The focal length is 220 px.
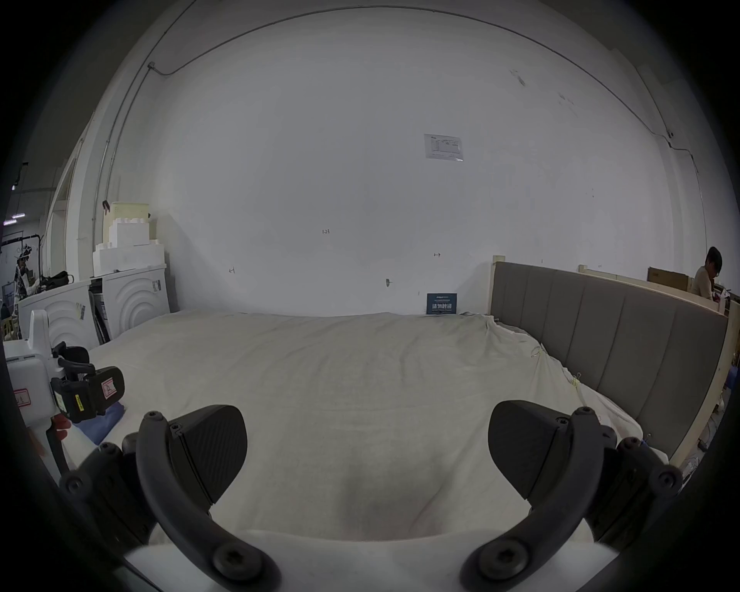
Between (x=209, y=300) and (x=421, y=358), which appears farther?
(x=209, y=300)

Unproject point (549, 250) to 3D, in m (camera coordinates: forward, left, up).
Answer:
(1.097, -1.169, 0.302)

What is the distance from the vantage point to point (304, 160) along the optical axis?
106.5cm

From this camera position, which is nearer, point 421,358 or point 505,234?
point 421,358

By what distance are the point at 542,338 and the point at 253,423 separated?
2.958ft

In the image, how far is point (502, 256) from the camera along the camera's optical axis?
1041 millimetres

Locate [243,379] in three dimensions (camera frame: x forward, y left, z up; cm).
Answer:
(52.3, 35.8, -23.2)

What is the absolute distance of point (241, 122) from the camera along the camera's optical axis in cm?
100.1

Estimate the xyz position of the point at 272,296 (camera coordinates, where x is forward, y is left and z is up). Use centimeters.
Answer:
(122.9, 58.5, 0.0)

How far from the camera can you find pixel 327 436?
367 mm

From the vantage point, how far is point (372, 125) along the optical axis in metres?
1.007

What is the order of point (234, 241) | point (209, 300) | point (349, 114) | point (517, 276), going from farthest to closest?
point (209, 300) → point (234, 241) → point (349, 114) → point (517, 276)

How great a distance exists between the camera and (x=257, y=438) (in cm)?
33.8

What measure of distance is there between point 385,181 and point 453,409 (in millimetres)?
1096

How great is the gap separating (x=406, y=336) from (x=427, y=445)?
52.9 cm

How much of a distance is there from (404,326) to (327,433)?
654 mm

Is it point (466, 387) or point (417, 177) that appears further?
point (417, 177)

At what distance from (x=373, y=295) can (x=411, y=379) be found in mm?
693

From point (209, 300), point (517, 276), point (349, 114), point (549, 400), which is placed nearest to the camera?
point (549, 400)

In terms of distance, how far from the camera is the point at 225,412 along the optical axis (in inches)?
2.69

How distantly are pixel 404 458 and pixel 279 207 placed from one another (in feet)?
4.192

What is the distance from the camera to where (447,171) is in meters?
1.046

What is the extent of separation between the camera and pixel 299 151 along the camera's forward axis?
105.3 cm
